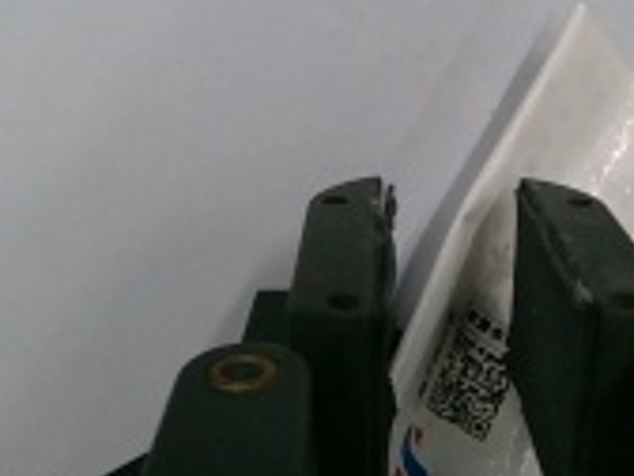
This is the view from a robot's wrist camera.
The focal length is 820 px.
Please report the distance between the lens and the spot at pixel (571,66). Measure in cm. Roughly is fine.
12

Of the spot at pixel (530,315) and the spot at pixel (47,255), which lies nearer to the camera?
spot at pixel (530,315)

Does the spot at pixel (247,402) appear deeper in the image than the spot at pixel (179,107)? Answer yes or no.
no

depth of the spot at pixel (100,100)
Measure in cm. Roughly is fine.
13

What distance is the spot at pixel (417,137) from the camera at? Measure in cm. Roughly is fine.
12

